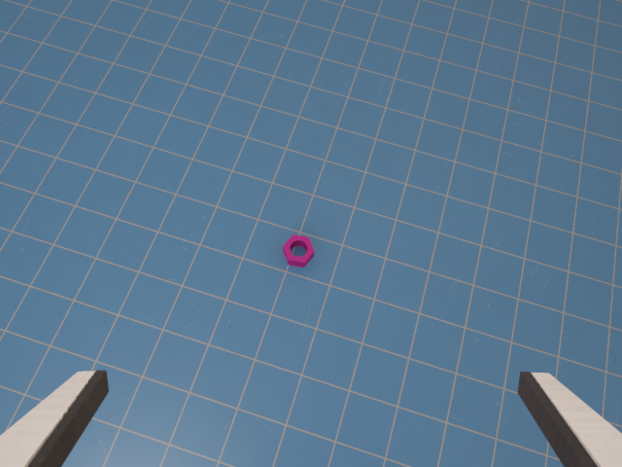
Is the nut at x=298, y=242 set back farther from the camera than the spot at x=106, y=444?
1. No 2. Yes
2
Guess how far the spot at x=414, y=56 is from the lens.
1. 46.6 centimetres 2. 80.9 centimetres 3. 140.3 centimetres 4. 243.3 centimetres
1
Distance of the spot at x=139, y=306 from the lens?
1. 99.2 centimetres 2. 36.4 centimetres 3. 163.7 centimetres 4. 60.1 centimetres
2
What's the range from the camera to the spot at x=281, y=414?
1. 34.0 centimetres 2. 69.8 centimetres 3. 16.6 centimetres 4. 143.3 centimetres
1
How far does the camera sit from the spot at x=329, y=320?
1. 36.7 centimetres 2. 103.9 centimetres 3. 61.7 centimetres
1
What distance is the spot at x=568, y=313 from the camera at?
1. 59.4 centimetres 2. 37.7 centimetres
2
Does the spot at x=434, y=349 fall at a range of less than 80 centimetres from the camera?
1. Yes 2. No
1
